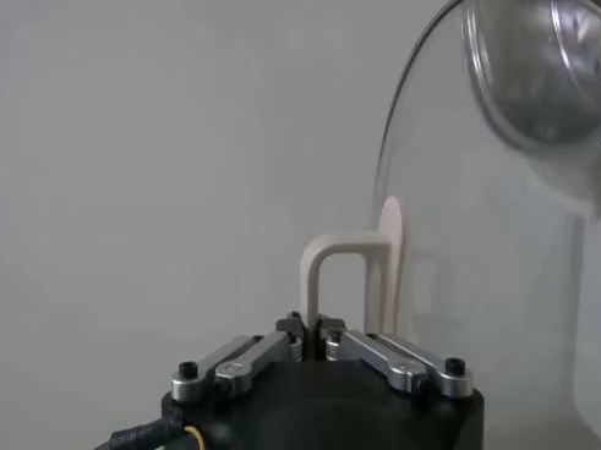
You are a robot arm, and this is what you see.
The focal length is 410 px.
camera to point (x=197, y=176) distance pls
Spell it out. Sixty-one centimetres
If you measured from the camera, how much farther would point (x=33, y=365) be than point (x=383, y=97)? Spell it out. Fifteen centimetres
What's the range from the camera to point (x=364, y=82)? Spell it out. Fifty-six centimetres
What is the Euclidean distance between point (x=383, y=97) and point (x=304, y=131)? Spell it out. Twelve centimetres
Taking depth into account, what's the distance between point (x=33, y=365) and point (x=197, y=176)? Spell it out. Forty-eight centimetres
